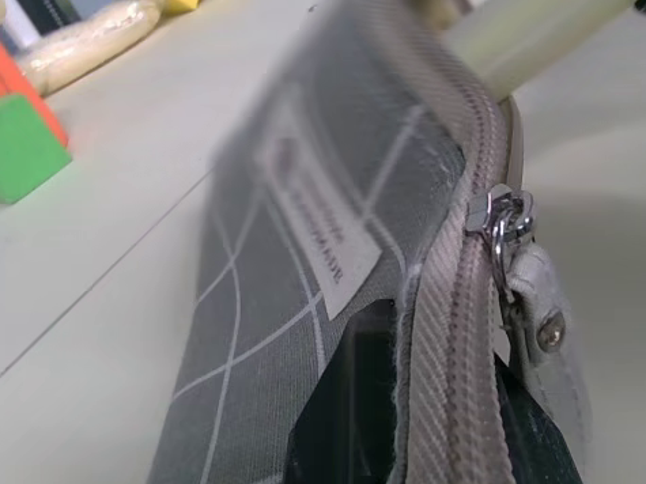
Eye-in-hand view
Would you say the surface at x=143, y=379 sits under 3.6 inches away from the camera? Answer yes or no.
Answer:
No.
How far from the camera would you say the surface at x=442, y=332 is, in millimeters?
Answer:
Approximately 67 millimeters.
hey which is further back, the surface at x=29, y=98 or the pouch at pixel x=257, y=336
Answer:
The surface at x=29, y=98.
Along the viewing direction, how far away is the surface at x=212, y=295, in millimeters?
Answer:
Approximately 187 millimeters.
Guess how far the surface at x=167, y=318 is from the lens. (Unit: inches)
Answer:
Approximately 7.7 inches.
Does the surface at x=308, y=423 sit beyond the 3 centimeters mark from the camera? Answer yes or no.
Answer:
Yes.
